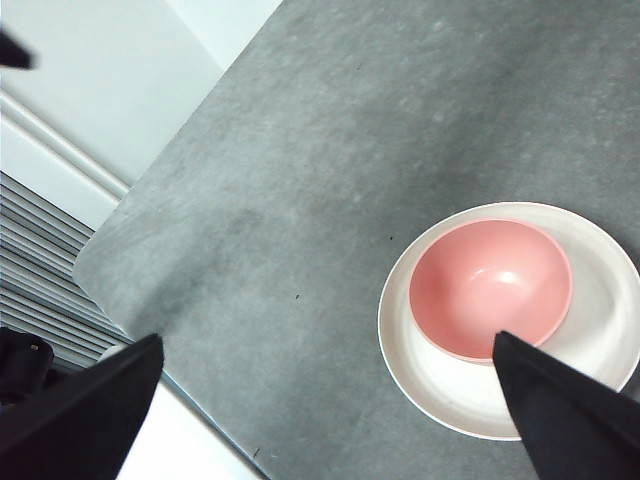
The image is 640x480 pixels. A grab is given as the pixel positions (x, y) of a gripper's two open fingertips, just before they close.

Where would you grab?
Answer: [[518, 276], [586, 257]]

